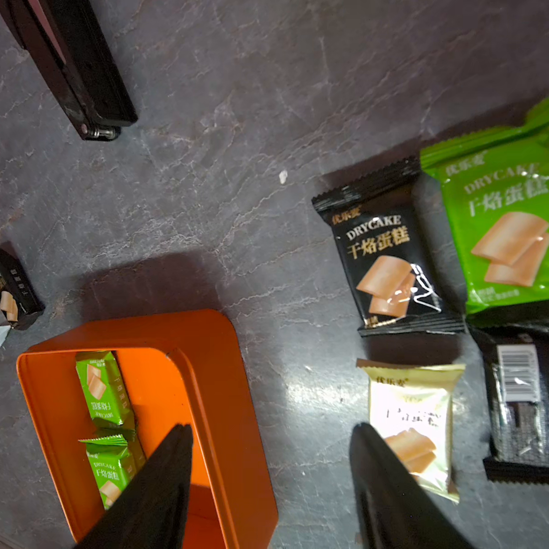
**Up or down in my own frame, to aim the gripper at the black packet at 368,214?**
Up.

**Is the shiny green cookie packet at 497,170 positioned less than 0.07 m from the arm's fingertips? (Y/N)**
N.

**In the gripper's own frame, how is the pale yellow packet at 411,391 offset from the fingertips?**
Right by 0.079 m, down by 0.045 m and forward by 0.062 m.

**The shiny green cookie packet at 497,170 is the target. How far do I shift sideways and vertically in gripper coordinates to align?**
Right by 0.100 m and up by 0.064 m.

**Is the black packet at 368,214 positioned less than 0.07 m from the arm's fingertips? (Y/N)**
N.

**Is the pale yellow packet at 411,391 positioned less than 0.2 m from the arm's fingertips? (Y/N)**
Y.

